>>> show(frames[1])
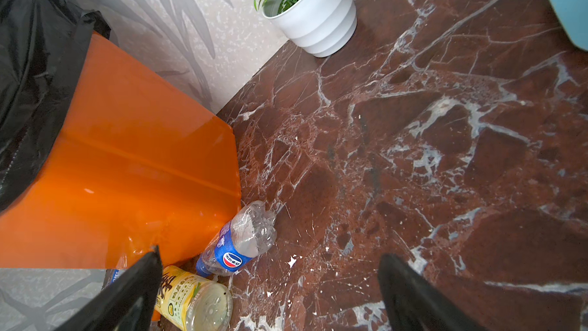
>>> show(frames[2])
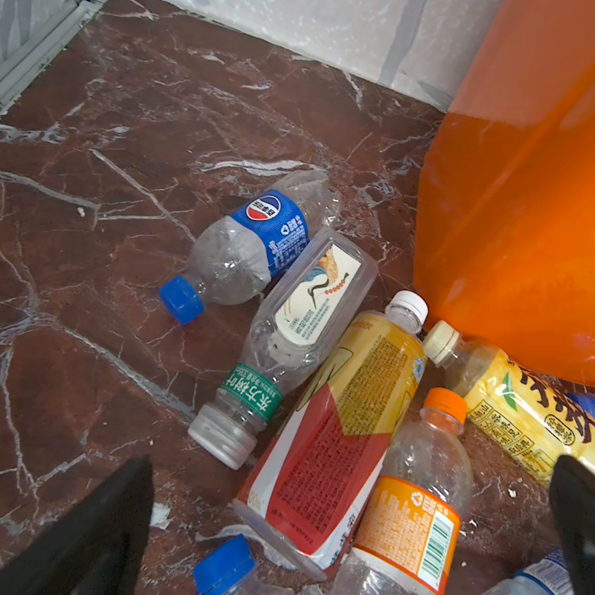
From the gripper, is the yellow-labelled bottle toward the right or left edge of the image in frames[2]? right
